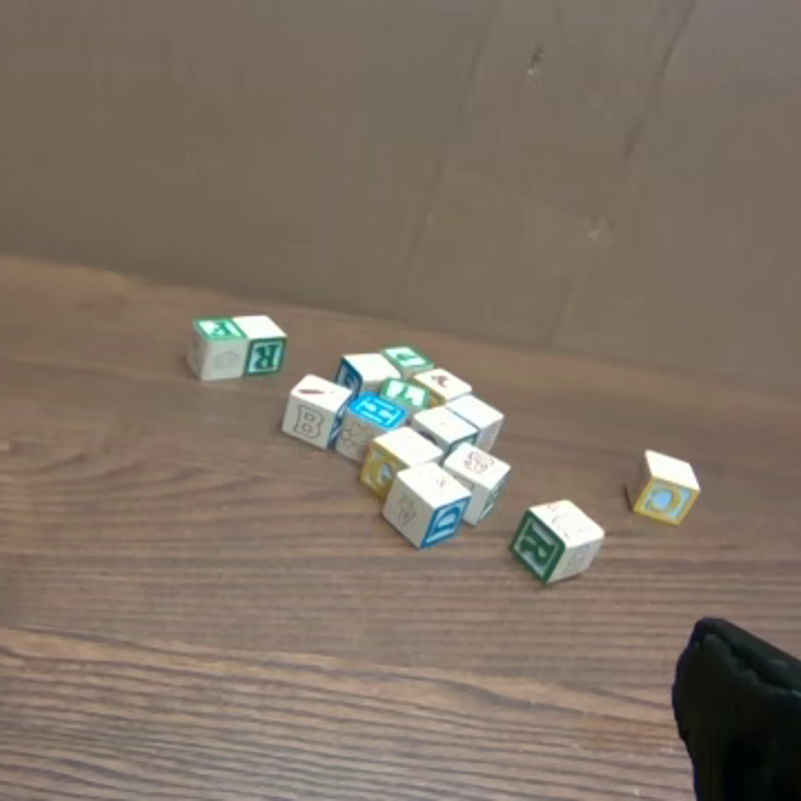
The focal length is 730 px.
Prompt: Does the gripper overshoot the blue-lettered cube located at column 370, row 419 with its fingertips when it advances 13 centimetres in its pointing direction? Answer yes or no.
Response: No.

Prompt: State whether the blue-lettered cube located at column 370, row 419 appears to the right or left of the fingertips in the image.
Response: Right.

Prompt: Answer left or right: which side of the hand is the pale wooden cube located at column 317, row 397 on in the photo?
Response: Right.

